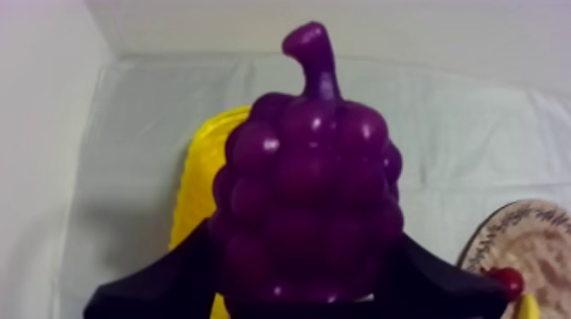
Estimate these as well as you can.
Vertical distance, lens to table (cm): 41.7
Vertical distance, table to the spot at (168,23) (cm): 6.9
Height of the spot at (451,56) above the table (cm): 3.2
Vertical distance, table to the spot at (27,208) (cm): 8.4
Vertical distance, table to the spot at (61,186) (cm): 1.9
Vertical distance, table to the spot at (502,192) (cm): 0.0
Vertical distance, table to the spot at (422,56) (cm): 2.1
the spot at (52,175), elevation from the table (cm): 4.7
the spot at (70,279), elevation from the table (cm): 0.0
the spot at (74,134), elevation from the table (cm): 2.0
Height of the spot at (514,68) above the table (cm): 3.6
